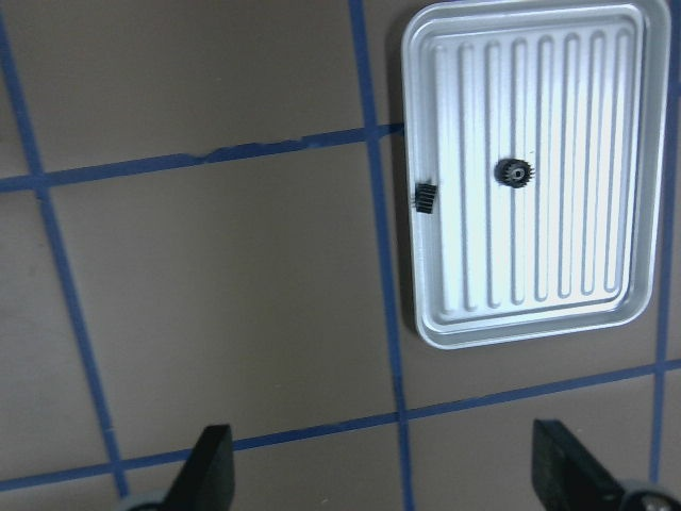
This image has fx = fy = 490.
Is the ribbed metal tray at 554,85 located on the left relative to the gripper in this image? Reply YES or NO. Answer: NO
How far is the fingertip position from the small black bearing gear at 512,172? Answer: ~27.1 centimetres
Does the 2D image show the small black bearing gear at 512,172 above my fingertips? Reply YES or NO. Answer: YES
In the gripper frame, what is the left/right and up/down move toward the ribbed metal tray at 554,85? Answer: right: 14.6 centimetres, then up: 16.1 centimetres
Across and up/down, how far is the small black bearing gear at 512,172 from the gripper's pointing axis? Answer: right: 11.6 centimetres, then up: 9.6 centimetres
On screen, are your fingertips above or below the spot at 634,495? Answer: above
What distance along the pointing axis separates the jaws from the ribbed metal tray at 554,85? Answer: ~22.9 centimetres
